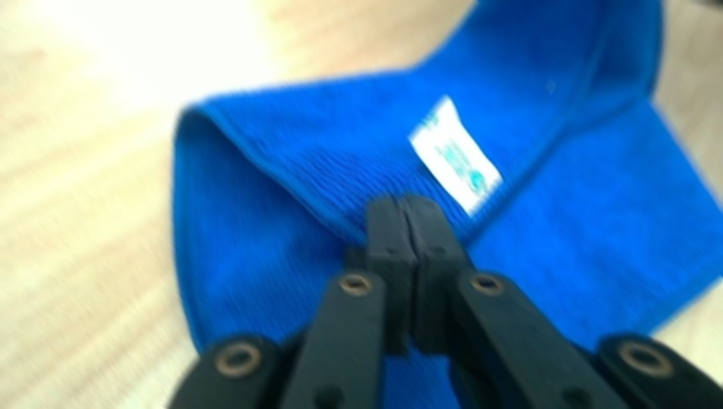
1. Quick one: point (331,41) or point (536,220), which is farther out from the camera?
Point (331,41)
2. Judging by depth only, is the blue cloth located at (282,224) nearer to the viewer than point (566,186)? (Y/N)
Y
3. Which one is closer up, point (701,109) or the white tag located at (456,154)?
The white tag located at (456,154)
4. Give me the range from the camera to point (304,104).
14.8 cm
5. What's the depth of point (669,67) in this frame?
24.1 cm
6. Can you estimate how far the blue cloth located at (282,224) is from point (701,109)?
25.4 cm
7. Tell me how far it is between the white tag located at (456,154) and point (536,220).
4.4 cm
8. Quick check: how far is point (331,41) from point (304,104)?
9.1 cm
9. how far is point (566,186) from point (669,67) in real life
15.8 cm
